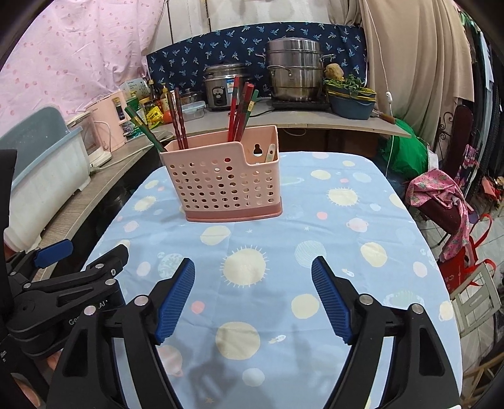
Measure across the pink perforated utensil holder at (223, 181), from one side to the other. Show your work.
Physical span: about 16.0 cm
Opposite edges: (217, 131), (227, 221)
Span in the image = sqrt((227 - 217)^2 + (221 - 131)^2) = 91 px
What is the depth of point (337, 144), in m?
0.823
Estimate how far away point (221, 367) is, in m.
0.170
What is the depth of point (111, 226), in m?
0.383
